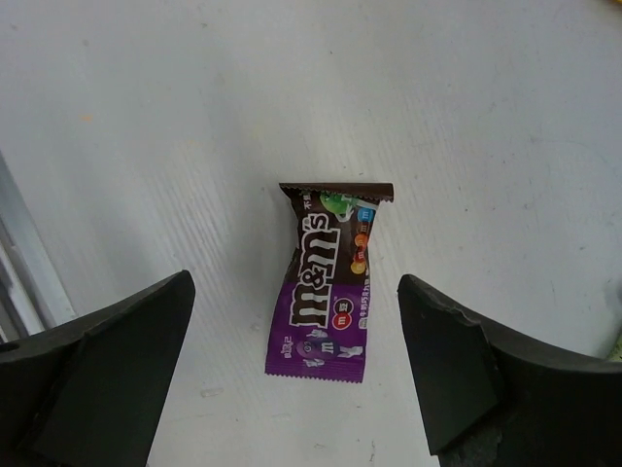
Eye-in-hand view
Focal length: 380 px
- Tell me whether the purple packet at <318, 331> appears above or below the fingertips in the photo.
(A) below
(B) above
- A
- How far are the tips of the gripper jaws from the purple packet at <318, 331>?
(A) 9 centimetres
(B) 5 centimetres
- A
